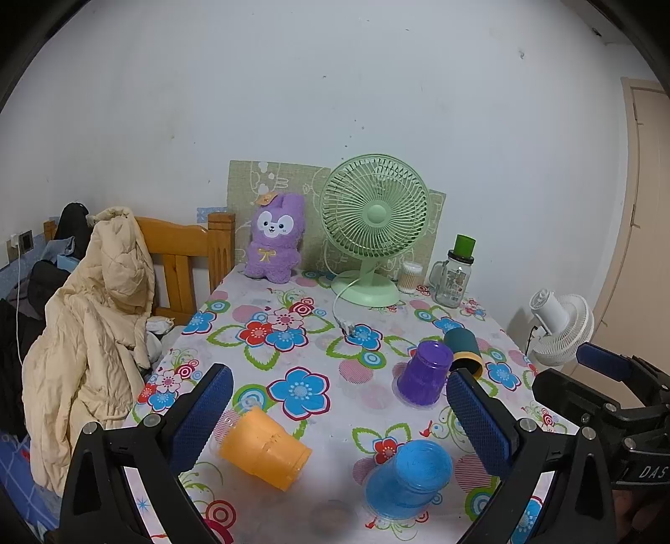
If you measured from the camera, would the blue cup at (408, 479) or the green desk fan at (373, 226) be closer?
The blue cup
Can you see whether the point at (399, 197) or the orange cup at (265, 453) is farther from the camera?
The point at (399, 197)
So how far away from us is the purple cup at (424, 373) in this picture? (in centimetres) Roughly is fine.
31 centimetres
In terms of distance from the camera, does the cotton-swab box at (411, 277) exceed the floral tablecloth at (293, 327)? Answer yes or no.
Yes
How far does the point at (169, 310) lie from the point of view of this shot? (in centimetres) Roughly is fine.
72 centimetres
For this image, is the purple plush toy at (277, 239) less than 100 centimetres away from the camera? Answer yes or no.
Yes
